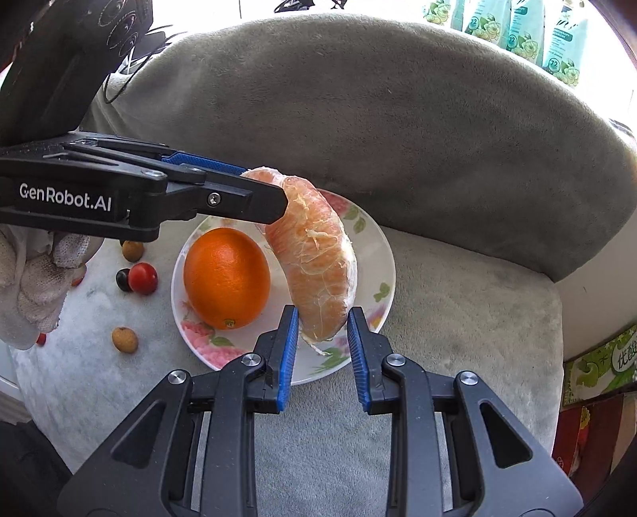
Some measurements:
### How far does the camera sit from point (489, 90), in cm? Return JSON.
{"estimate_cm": 10.5}

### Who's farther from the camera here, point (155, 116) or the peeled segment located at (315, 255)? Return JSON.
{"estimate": "point (155, 116)"}

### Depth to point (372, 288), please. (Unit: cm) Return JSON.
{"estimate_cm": 17.6}

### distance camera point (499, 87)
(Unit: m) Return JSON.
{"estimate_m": 0.099}

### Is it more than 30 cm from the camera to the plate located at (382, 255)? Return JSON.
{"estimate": false}

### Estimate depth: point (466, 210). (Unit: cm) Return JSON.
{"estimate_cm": 18.9}

